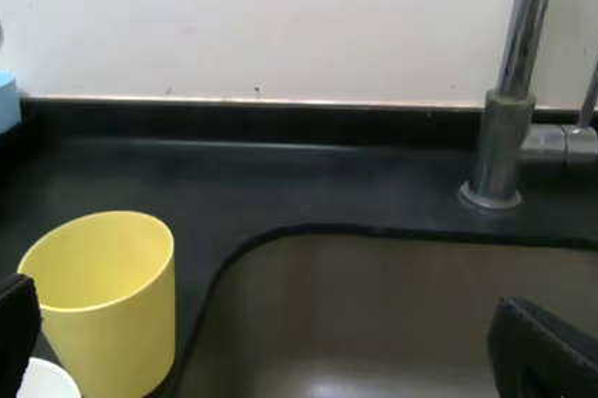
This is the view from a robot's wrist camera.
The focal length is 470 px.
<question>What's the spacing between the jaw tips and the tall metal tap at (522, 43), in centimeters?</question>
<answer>~32.7 centimeters</answer>
